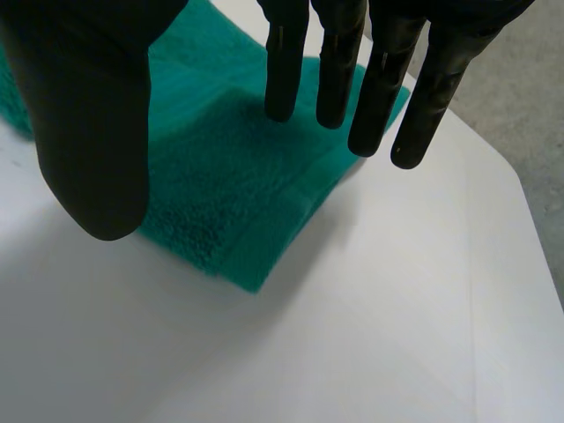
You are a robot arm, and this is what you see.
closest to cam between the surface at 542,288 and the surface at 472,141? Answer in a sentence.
The surface at 542,288 is the nearer one.
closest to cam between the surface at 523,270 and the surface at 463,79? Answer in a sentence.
The surface at 523,270 is the nearer one.
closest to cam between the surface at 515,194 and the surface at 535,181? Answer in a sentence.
The surface at 515,194 is the nearer one.
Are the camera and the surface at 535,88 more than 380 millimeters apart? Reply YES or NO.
YES
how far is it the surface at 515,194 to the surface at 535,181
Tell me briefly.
About 161 millimeters.
